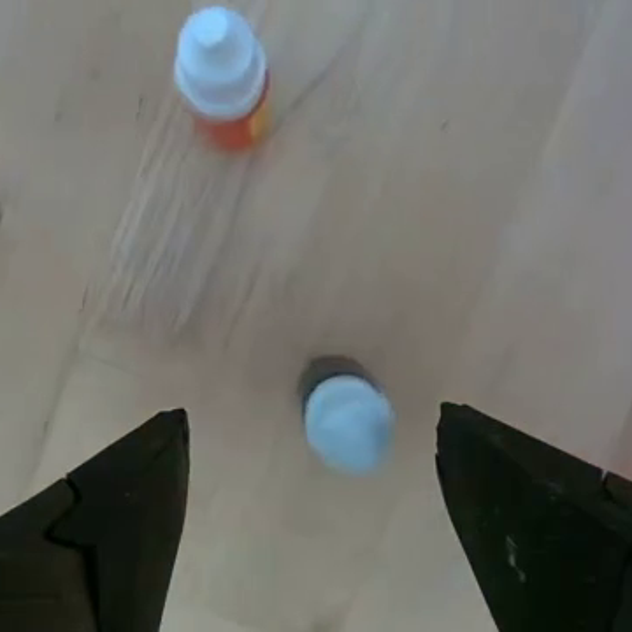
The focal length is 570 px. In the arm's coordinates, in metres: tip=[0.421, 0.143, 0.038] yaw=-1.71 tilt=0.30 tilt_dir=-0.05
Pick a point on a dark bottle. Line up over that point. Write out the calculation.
Dark bottle: pixel (348, 422)
Spot straight below the gripper: (307, 415)
Error right in the picture ≈ 0.008 m
Error up in the picture ≈ 0.000 m
Picture right, in the arm's axes = (cos(yaw), sin(yaw)) = (cos(-1.71), sin(-1.71)) = (-0.139, -0.990)
Picture up, in the arm's axes = (-sin(yaw), cos(yaw)) = (0.990, -0.139)
Move = error right * picture right + error up * picture up = 0.008 * (-0.139, -0.990) + 0.000 * (0.990, -0.139) = (-0.001, -0.008) m
Goal = tip + move = (0.421, 0.143) + (-0.001, -0.008) = (0.420, 0.135) m
Distance to move = sqrt((-0.001)^2 + (-0.008)^2) = 0.008 m
Lined up before the move (within 0.02 m)? 0.008 < 0.02, so yes
